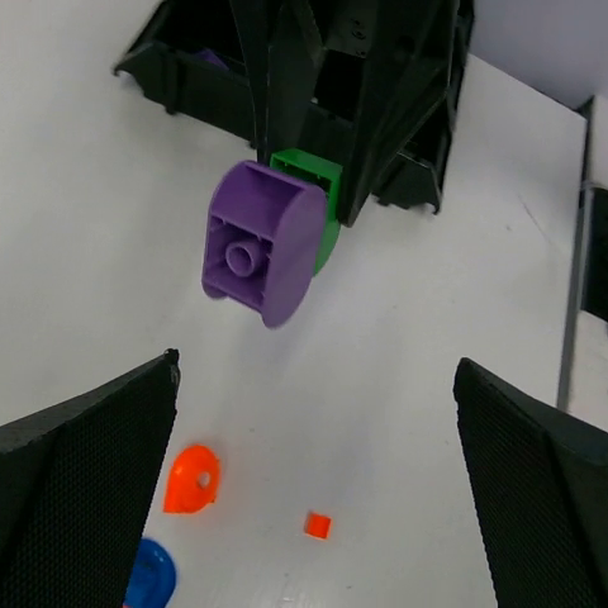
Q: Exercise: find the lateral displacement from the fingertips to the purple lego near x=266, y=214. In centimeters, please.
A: Left 1.9 centimeters
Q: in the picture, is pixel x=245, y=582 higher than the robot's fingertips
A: No
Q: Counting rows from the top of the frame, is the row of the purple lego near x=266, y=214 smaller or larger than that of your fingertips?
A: Smaller
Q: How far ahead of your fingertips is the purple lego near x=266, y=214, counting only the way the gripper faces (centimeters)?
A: About 5.8 centimeters
